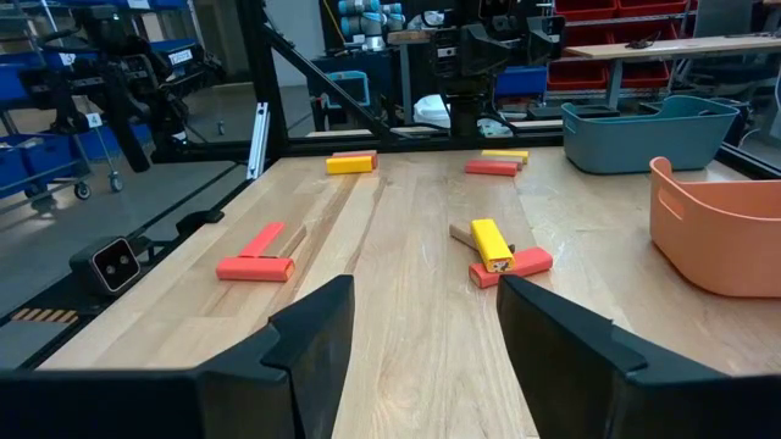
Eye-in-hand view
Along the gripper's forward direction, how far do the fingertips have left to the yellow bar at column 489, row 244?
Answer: 23.8 cm or so.
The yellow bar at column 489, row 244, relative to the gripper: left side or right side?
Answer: right
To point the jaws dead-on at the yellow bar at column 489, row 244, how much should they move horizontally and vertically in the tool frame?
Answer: You'd move 7.8 cm to the right and 9.2 cm down.
